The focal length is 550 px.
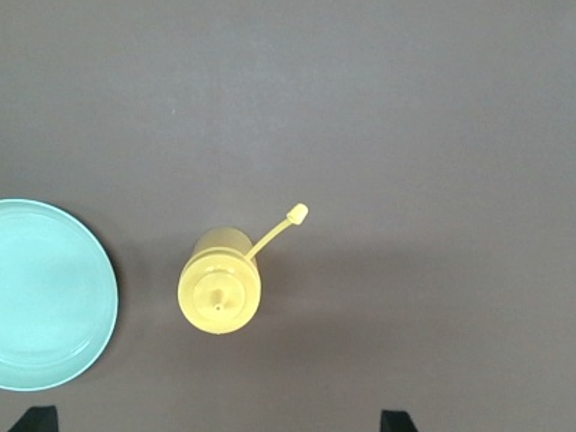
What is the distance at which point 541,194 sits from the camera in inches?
22.75

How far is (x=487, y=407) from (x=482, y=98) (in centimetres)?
33.0

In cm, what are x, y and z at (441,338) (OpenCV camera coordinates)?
(16.2, 13.0, 58.8)

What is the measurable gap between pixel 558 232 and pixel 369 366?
0.243m

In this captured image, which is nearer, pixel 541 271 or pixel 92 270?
pixel 92 270

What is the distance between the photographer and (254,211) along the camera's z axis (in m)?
0.563

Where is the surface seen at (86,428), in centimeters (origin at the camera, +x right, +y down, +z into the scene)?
(-21.9, 23.1, 57.7)

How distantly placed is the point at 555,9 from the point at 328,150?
26.7cm

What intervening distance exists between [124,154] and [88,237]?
0.302ft

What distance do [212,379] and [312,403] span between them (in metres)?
0.111

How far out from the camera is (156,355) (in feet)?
1.881

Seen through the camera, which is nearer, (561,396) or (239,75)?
(239,75)

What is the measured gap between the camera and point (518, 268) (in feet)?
1.918

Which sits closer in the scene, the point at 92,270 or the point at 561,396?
the point at 92,270

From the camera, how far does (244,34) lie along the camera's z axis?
1.790 ft

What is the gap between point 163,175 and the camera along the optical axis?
554mm

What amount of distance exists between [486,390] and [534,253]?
156 millimetres

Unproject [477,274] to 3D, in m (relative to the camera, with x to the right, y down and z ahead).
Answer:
(0.199, 0.062, 0.583)

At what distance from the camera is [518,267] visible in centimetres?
58.5

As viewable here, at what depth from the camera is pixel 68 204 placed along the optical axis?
552 mm

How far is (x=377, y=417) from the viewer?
0.592 m
